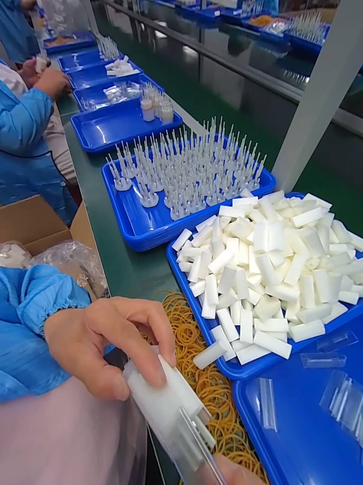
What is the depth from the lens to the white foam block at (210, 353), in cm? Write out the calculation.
Edges: (195, 365), (223, 345)
Actual size across the line of sight ≈ 4.8 cm
Apparent size = √((223 - 195)² + (365 - 345)²) = 34 px
Focal length ≈ 190 px
Depth = focal length · actual size / apparent size = 190 · 4.8 / 34 = 26.8 cm
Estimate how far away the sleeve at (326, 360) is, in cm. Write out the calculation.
Edges: (300, 359), (346, 359)
Actual size across the line of sight ≈ 6.6 cm
Apparent size = 346 - 300 = 46 px
Depth = focal length · actual size / apparent size = 190 · 6.6 / 46 = 27.3 cm
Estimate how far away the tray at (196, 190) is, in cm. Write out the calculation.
Edges: (112, 207), (256, 145)
Actual size across the line of sight ≈ 34.7 cm
Apparent size = √((256 - 112)² + (207 - 145)²) = 157 px
Depth = focal length · actual size / apparent size = 190 · 34.7 / 157 = 42.0 cm
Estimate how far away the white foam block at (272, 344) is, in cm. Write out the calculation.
Edges: (254, 335), (290, 353)
Actual size across the line of sight ≈ 5.6 cm
Apparent size = √((290 - 254)² + (353 - 335)²) = 40 px
Depth = focal length · actual size / apparent size = 190 · 5.6 / 40 = 26.6 cm
